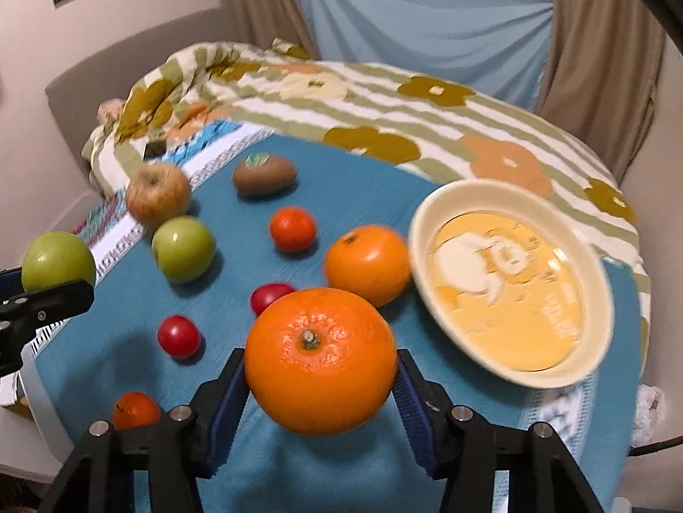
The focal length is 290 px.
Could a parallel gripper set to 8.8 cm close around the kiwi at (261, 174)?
Yes.
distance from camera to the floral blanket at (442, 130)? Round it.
68 cm.
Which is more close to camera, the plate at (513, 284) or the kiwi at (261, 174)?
The plate.
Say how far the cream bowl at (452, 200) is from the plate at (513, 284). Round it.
9 cm.
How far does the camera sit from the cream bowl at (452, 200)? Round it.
24 cm.
